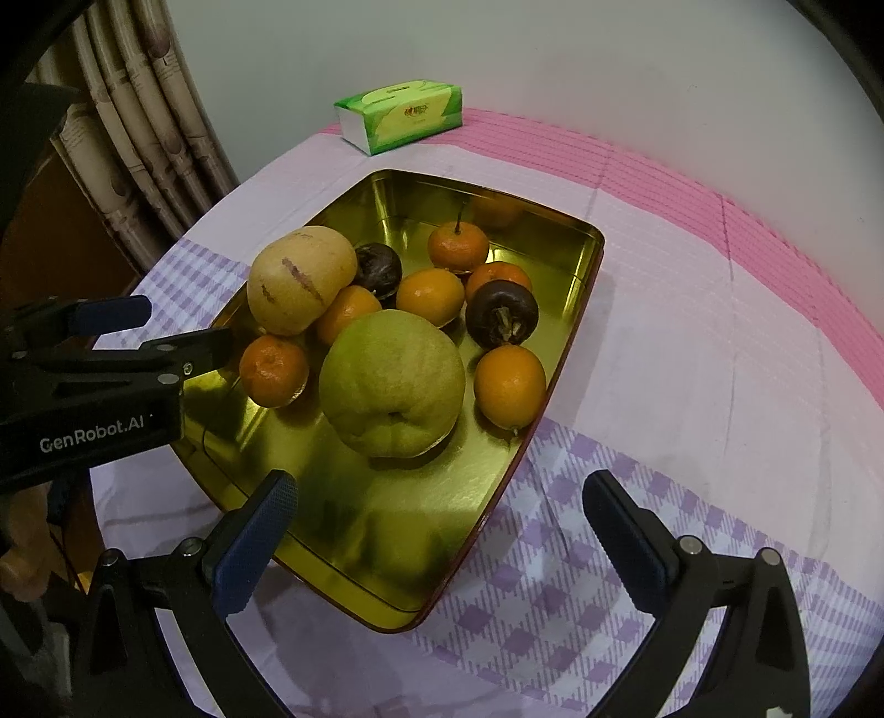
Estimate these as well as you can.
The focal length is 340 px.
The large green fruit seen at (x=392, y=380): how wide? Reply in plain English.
0.061 m wide.
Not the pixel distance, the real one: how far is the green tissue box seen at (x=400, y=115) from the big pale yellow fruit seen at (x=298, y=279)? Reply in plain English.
0.285 m
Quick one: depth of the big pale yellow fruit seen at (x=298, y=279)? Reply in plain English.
Somewhere near 0.143 m.
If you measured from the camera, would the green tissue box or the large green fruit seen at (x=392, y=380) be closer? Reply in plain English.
The large green fruit, I think.
